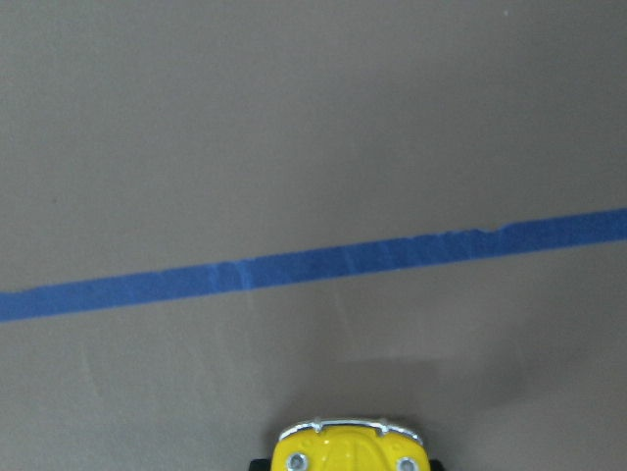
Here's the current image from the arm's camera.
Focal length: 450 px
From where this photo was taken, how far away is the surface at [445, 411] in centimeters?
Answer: 15.3cm
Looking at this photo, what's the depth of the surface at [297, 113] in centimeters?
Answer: 14.1cm
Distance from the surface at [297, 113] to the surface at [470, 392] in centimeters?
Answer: 10.8cm
